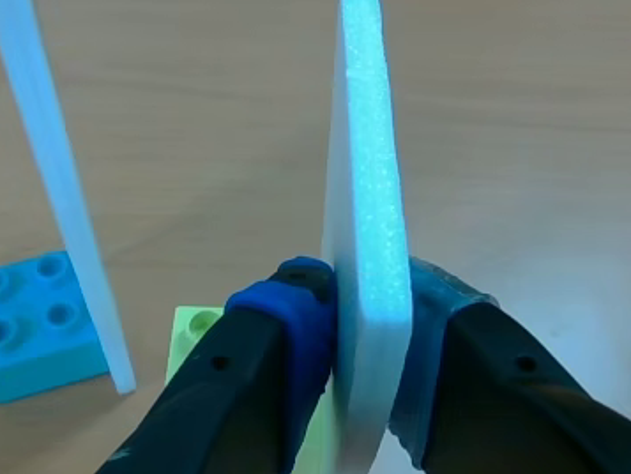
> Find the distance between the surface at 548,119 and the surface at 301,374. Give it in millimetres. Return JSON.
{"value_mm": 203}
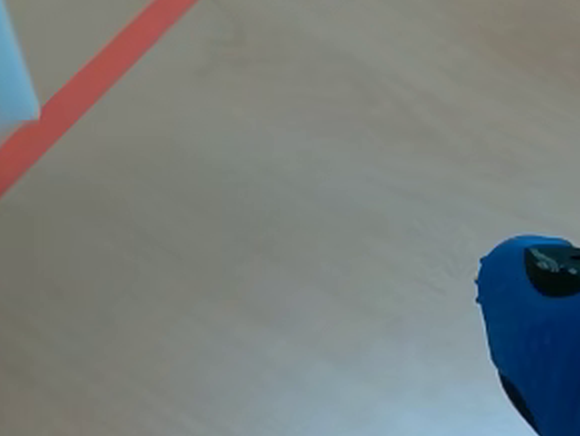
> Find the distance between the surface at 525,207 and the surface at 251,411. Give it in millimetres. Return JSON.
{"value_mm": 181}
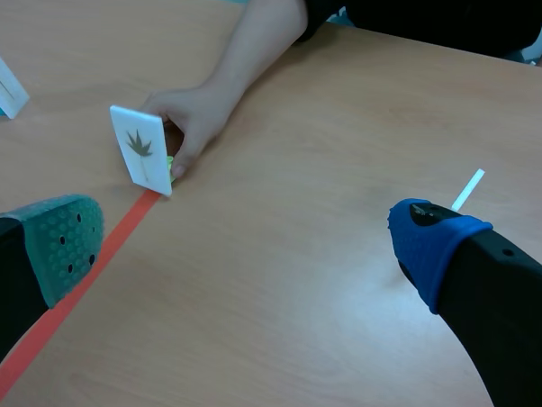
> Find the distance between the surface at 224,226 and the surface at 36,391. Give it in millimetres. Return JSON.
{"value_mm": 213}
